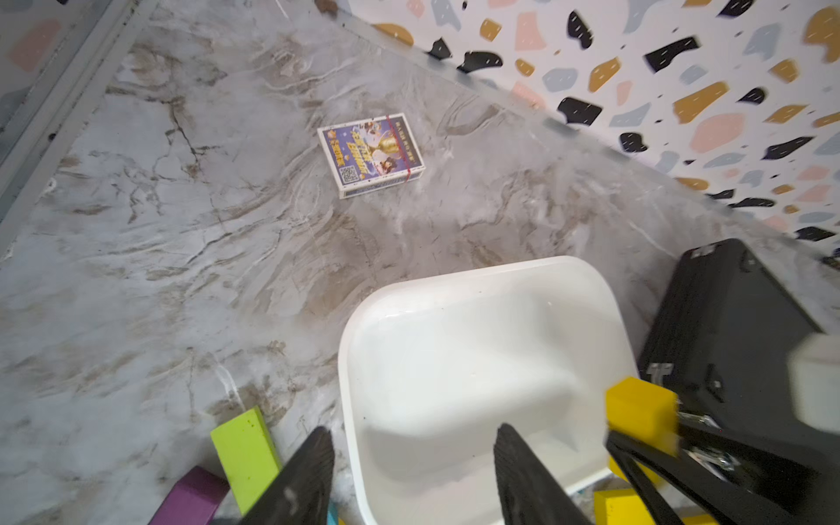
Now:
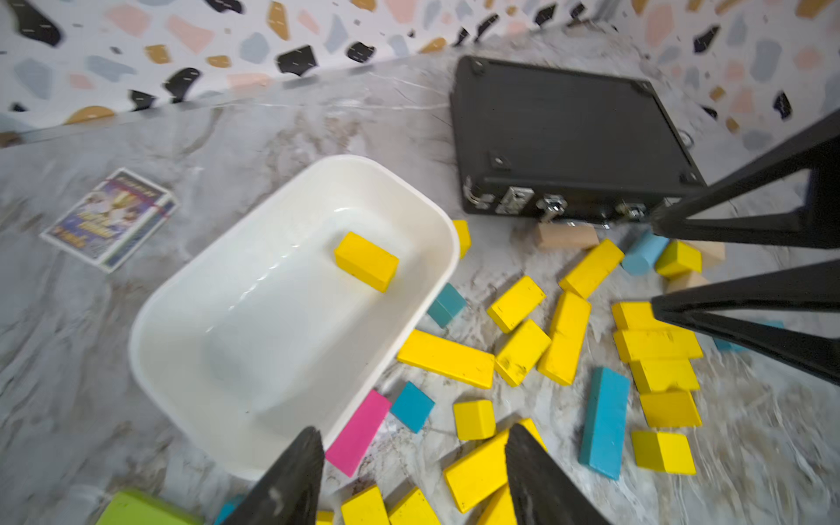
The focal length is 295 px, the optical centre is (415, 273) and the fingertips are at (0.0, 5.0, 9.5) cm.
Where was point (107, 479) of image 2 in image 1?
[244, 381]
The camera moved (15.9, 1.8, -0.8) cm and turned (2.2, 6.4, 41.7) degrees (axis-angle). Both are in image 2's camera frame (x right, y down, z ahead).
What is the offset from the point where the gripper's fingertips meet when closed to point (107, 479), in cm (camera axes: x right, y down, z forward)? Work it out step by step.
Same point in image 1: (244, 381)
Lens distortion: small
Corrected for the turn = (244, 381) rotated by (-2.2, -6.4, -41.7) degrees = (328, 505)
Disparity in x = 328 - 107 = 221 px
Pixels from centre = 328 - 415 = -87 px
Depth = (focal length × move right - pixels from centre × move ahead) / disparity = (295 × 15.9 - (-87) × (-0.8)) / 221 = (4690.5 - 69.6) / 221 = 4620.9 / 221 = 20.9 cm
Right of the camera ≈ -21.9 cm
Down from the camera ≈ 13.7 cm
Offset = (right, down, depth) - fingertips = (-21.9, 13.7, 20.9) - (0.0, 5.0, 9.5) = (-21.9, 8.7, 11.4) cm
Is that point where the fingertips would close? no
